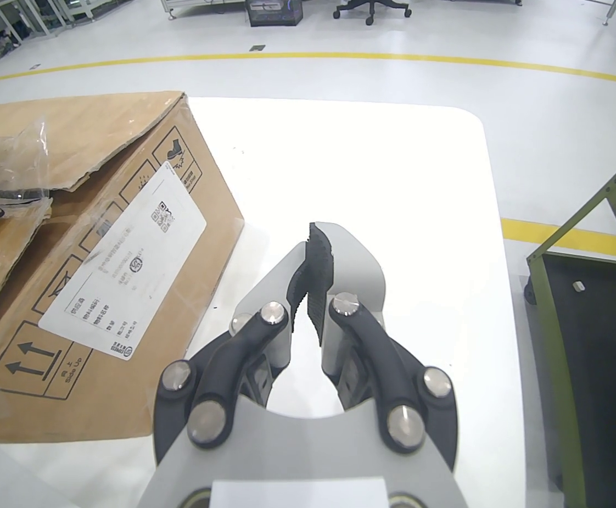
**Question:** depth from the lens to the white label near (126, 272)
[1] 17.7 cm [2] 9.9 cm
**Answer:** 1

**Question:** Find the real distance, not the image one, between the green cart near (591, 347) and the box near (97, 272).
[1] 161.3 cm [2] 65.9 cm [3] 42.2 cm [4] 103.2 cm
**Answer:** 4

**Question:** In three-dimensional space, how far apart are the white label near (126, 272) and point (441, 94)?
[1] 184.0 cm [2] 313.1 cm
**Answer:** 1

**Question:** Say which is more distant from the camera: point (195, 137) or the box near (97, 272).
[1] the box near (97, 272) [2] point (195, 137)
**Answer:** 2

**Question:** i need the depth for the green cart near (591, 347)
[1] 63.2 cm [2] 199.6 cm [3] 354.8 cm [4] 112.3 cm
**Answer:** 1

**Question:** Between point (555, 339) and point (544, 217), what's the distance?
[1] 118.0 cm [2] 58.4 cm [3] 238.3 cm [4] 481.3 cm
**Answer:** 2

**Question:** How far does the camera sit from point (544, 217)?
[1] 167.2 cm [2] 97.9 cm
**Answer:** 2

